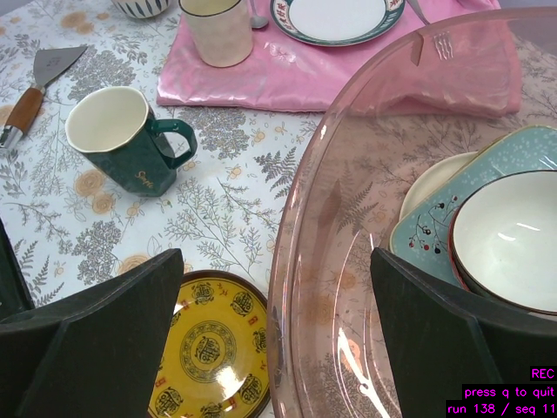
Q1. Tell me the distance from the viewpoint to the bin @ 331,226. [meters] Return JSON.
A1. {"estimate_m": 0.375}

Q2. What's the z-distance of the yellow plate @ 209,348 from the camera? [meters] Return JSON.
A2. {"estimate_m": 0.323}

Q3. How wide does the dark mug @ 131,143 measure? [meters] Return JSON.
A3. {"estimate_m": 0.078}

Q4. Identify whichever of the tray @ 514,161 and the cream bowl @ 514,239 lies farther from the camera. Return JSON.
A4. {"estimate": "tray"}

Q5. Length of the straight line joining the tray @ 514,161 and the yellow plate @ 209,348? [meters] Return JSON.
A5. {"estimate_m": 0.347}

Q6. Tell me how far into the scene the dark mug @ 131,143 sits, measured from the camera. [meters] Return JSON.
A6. {"estimate_m": 0.317}

